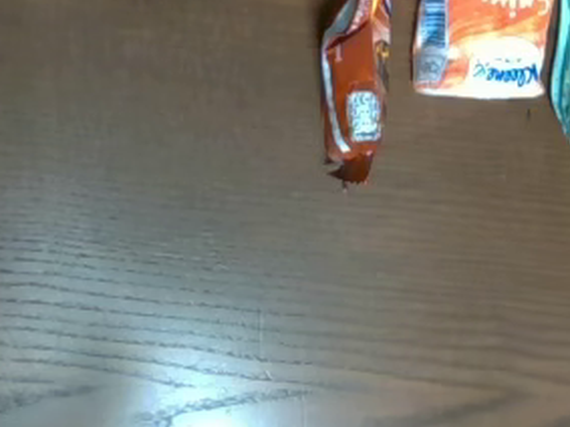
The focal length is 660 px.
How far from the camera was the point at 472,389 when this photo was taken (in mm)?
342

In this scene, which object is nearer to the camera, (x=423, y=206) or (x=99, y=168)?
(x=99, y=168)

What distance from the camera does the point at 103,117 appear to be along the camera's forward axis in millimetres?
279

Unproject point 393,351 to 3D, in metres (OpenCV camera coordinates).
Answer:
(0.054, 0.069, 0.329)

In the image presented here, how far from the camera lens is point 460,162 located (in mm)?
314

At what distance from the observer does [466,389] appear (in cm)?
34.2

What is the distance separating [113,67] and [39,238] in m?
0.082

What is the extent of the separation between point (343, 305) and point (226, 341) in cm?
5.9

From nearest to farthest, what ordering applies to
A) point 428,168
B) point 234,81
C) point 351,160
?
point 351,160
point 234,81
point 428,168

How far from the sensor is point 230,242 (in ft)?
0.991

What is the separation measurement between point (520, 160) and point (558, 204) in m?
0.032

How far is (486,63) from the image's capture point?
271 mm

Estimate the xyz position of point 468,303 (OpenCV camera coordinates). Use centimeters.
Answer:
(9.1, 4.5, 33.1)

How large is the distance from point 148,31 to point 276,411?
19.1 cm

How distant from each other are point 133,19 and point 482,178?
176 millimetres

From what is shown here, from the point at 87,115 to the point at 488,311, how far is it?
21.5cm

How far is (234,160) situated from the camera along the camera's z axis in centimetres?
29.4

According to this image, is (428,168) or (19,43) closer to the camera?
(19,43)

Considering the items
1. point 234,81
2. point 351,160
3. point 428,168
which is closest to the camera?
point 351,160

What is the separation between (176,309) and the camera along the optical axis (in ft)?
0.997

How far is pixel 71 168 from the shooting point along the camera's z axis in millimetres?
281

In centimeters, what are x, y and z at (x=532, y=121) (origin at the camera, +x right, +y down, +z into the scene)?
(11.7, -4.3, 31.6)
